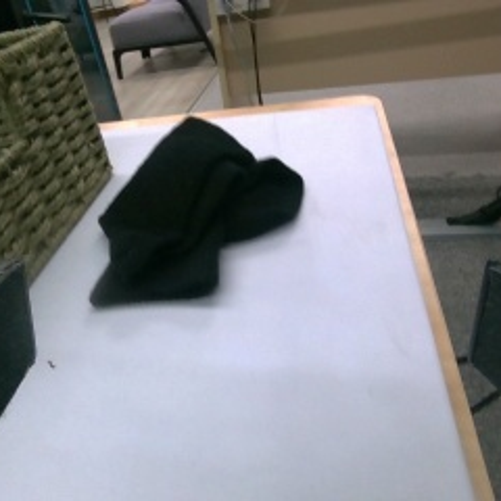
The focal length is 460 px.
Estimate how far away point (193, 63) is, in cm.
330.5
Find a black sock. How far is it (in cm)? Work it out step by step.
Location: (191, 213)
Endpoints: (100, 307), (252, 155)
Span in pixels = √((252 - 100)² + (307 - 155)²) = 215 px
True span ≈ 12.7 cm
Depth = focal length · true span / span in pixels = 460 · 12.7 / 215 = 27.2 cm
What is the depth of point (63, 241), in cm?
30.9
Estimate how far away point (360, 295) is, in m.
0.224
